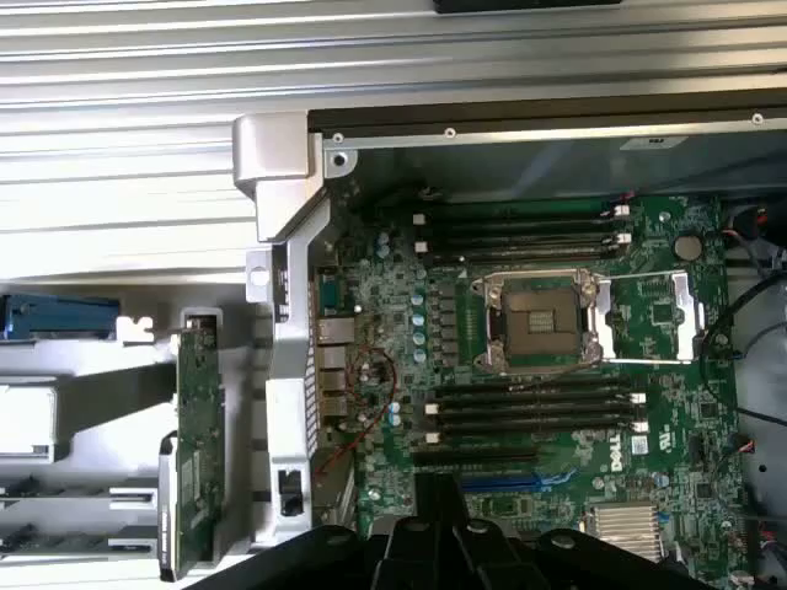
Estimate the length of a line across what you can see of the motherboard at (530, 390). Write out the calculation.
Physical size: about 25.0 cm
Endpoints: (530, 200), (530, 537)
Apparent size = 537 - 200 = 337 px
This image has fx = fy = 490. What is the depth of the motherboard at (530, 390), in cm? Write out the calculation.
Depth = focal length * physical size / apparent size = 490 * 25.0 / 337 = 36.4 cm
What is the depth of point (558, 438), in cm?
35.9
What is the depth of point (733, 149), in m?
0.264
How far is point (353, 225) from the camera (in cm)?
36.8
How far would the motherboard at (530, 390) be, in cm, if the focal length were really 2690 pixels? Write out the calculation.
Depth = focal length * physical size / apparent size = 2690 * 25.0 / 337 = 199.6 cm
